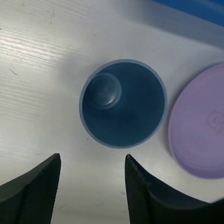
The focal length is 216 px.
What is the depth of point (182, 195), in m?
0.08
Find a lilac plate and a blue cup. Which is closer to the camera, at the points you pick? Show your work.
Lilac plate: pixel (223, 125), depth: about 37.0 cm
Blue cup: pixel (123, 104), depth: about 32.4 cm
Comparison: 32.4 < 37.0
Closer: blue cup
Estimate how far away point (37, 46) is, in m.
0.29
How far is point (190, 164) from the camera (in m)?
0.38
